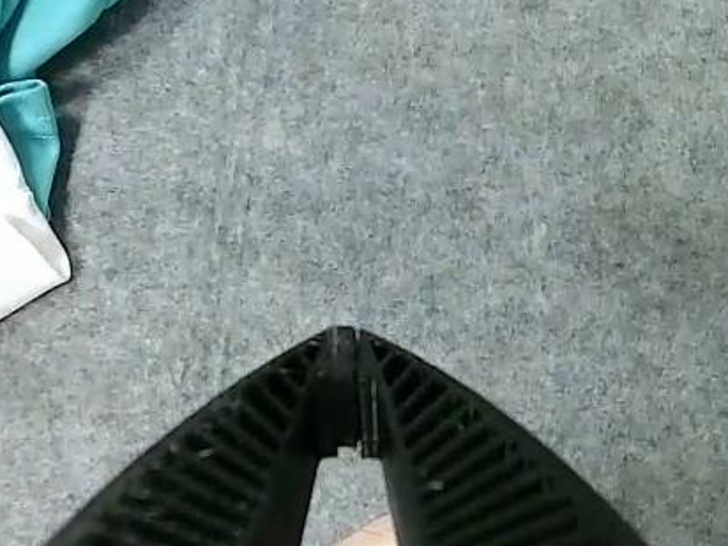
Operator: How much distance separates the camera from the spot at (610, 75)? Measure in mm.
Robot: Roughly 243 mm.
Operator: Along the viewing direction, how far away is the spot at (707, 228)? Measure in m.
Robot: I'd estimate 0.238 m.
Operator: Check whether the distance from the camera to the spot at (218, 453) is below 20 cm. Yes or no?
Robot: yes
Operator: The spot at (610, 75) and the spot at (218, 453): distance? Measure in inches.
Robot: The distance is about 7.5 in.
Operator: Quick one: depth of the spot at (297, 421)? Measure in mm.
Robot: Around 112 mm.
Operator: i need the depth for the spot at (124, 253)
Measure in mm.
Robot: The camera is 266 mm from the spot at (124, 253).
